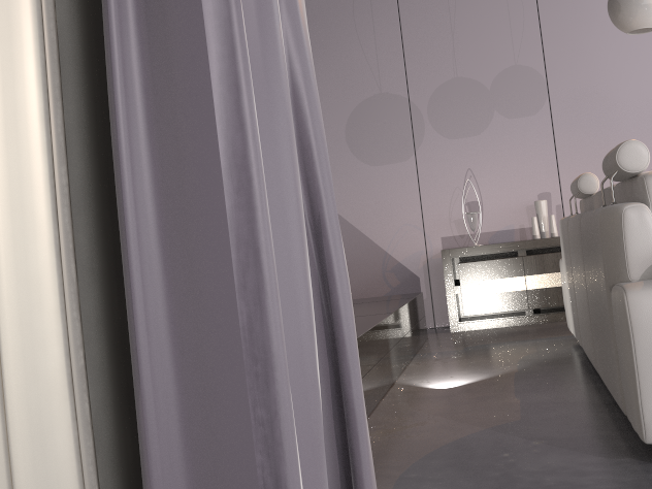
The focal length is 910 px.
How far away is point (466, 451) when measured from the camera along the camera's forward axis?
2709 mm

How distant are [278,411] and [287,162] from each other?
0.92ft

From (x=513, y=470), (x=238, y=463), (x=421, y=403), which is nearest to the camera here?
(x=238, y=463)

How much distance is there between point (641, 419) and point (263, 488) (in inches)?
61.8

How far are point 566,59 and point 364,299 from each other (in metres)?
2.28

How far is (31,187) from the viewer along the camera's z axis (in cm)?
88

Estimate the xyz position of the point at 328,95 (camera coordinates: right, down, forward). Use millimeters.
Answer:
(19, -1099, 6691)

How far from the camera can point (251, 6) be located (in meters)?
1.04

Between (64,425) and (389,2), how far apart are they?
6.08m

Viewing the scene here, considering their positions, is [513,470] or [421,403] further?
[421,403]

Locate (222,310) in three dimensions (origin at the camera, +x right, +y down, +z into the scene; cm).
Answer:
(-10, 6, 87)

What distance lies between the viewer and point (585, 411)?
10.0 ft

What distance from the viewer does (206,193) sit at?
0.87 metres

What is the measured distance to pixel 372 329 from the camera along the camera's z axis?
378 cm

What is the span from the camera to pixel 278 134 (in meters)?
1.04

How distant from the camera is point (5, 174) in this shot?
0.87m

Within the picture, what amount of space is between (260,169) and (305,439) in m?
0.30

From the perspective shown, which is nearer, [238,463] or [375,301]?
[238,463]

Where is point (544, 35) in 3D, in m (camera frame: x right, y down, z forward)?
(1.56, -1.49, 6.38)

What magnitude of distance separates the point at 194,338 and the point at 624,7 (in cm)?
405

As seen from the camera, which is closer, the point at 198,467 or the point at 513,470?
the point at 198,467

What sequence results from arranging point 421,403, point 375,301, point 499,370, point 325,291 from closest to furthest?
point 325,291 → point 421,403 → point 499,370 → point 375,301

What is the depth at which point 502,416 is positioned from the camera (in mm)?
3150
